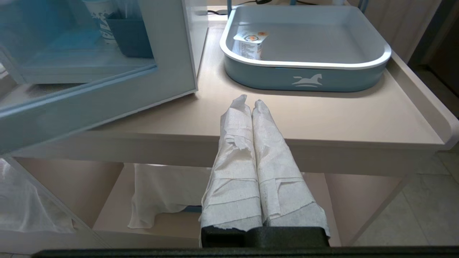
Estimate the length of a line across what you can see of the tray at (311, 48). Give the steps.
Actual size: about 34.9 cm
Opposite edges: (219, 46), (391, 50)
Size in pixels = sqrt((391 - 219)^2 + (50 - 46)^2) = 172 px
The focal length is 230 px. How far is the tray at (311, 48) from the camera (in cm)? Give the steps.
Distance = focal length * actual size / size in pixels = 230 * 34.9 / 172 = 46.7 cm
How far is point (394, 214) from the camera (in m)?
1.197
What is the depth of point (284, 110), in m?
0.430
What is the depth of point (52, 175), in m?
0.629
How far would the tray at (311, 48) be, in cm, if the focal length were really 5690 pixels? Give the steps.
Distance = focal length * actual size / size in pixels = 5690 * 34.9 / 172 = 1154.5 cm
